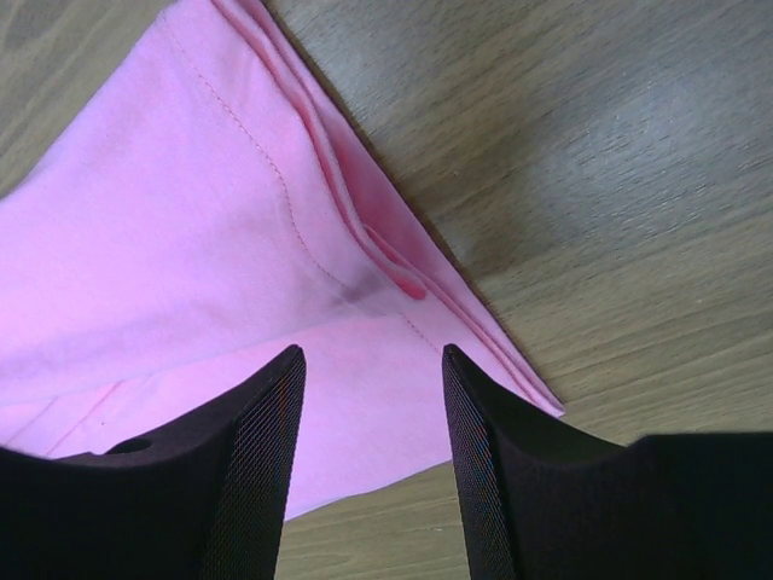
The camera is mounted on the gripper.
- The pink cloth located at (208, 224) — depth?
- 0.177 m
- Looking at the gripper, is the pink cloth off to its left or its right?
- left
